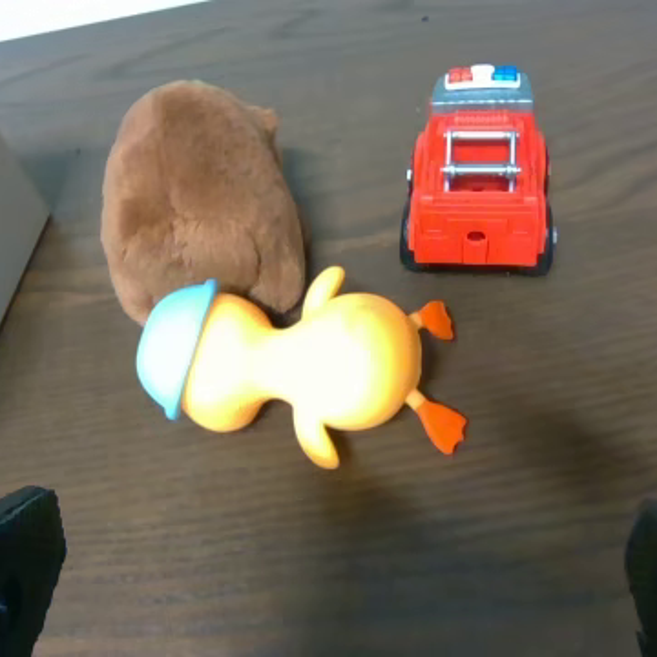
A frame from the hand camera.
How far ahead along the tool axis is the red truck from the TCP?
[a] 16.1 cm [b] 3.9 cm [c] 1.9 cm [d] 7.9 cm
a
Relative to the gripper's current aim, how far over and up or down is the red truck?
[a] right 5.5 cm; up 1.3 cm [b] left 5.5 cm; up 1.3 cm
a
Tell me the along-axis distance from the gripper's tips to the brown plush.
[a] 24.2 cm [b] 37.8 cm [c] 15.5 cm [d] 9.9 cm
c
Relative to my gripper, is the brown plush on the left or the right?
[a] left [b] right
a
